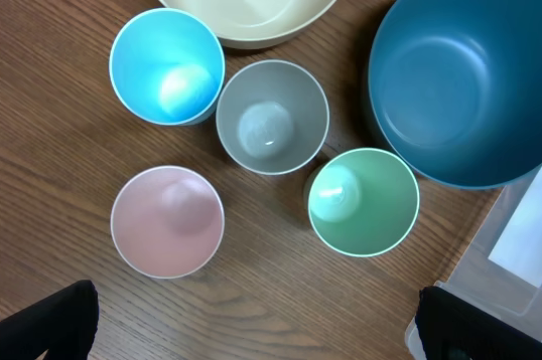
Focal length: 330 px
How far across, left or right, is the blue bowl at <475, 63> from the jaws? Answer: About 20.2 cm to the right, I think.
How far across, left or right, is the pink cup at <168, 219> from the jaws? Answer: About 8.3 cm to the left, I think.
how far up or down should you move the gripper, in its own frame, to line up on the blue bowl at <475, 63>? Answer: For the arm to point straight at the blue bowl at <475, 63>, its up/down shift in the end effector's frame is 3.8 cm up.
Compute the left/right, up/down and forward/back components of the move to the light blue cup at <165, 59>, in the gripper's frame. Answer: Move the gripper 8.1 cm to the left, 4.4 cm up and 22.4 cm forward.
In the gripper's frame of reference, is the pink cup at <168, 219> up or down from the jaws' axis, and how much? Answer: The TCP, moving up or down in the gripper's frame to center on the pink cup at <168, 219>, needs to go 8.7 cm down.
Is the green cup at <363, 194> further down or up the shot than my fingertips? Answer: The green cup at <363, 194> is further up in the shot.
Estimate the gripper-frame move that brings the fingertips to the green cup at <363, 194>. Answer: The fingertips will meet the green cup at <363, 194> after a gripper-frame move of 9.5 cm to the right, 7.2 cm down and 19.7 cm forward.
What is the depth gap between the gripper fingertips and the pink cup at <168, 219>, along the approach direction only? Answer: It's 17.9 cm.
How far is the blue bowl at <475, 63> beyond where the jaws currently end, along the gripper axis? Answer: I'd say 25.4 cm.
